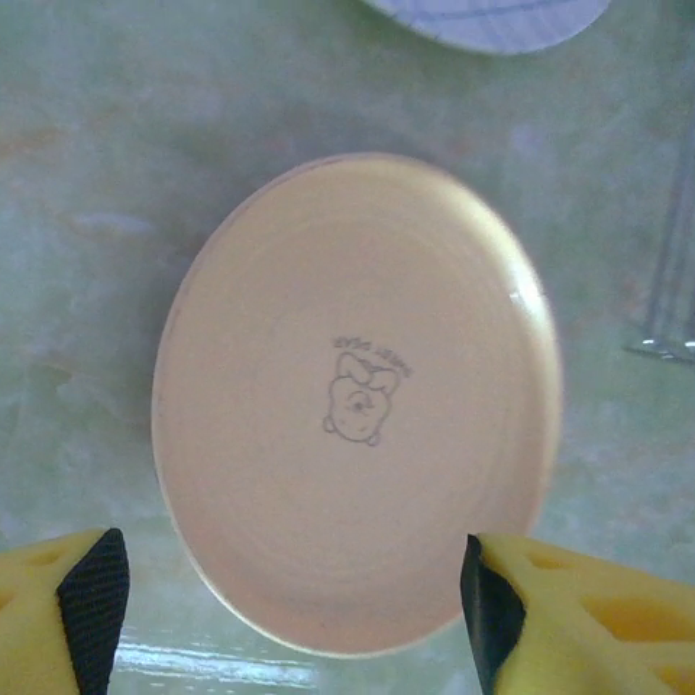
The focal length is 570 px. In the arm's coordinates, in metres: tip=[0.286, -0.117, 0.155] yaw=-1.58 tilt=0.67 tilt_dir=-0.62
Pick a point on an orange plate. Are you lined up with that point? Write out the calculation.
Orange plate: pixel (356, 398)
Where the gripper would land if it went straight down: (163, 439)
Gap right in the picture ≈ 0.094 m
Gap up in the picture ≈ 0.011 m
Picture right, in the arm's axes = (cos(yaw), sin(yaw)) = (cos(-1.58), sin(-1.58)) = (-0.009, -1.000)
Picture up, in the arm's axes = (-sin(yaw), cos(yaw)) = (1.000, -0.009)
Move = gap right × picture right + gap up × picture up = 0.094 × (-0.009, -1.000) + 0.011 × (1.000, -0.009) = (0.010, -0.094) m
New position = tip + move = (0.286, -0.117) + (0.010, -0.094) = (0.296, -0.211) m
Distance to move = √(0.010² + (-0.094)²) = 0.095 m
Lined up (within 0.02 m)? 0.095 ≥ 0.02, so no
